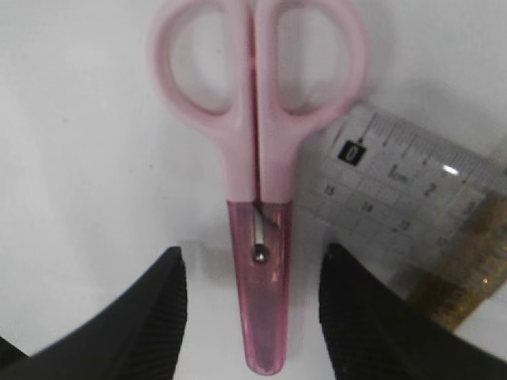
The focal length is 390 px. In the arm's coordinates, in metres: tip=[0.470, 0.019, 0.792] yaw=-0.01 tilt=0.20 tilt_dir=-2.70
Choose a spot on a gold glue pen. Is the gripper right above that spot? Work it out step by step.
Gold glue pen: pixel (463, 287)
Spot straight below the gripper: (251, 256)
Gap right in the image: about 0.059 m
Gap up in the image: about 0.004 m
Image right, in the arm's axes = (cos(yaw), sin(yaw)) = (cos(-0.01), sin(-0.01)) = (1.000, -0.010)
Image up, in the arm's axes = (-sin(yaw), cos(yaw)) = (0.010, 1.000)
Move = gap right * image right + gap up * image up = 0.059 * (1.000, -0.010) + 0.004 * (0.010, 1.000) = (0.059, 0.003) m
Target = tip + move = (0.470, 0.019) + (0.059, 0.003) = (0.529, 0.022) m
Length of the move = sqrt(0.059^2 + 0.003^2) = 0.059 m
Lined up (within 0.02 m)? 0.059 >= 0.02, so no
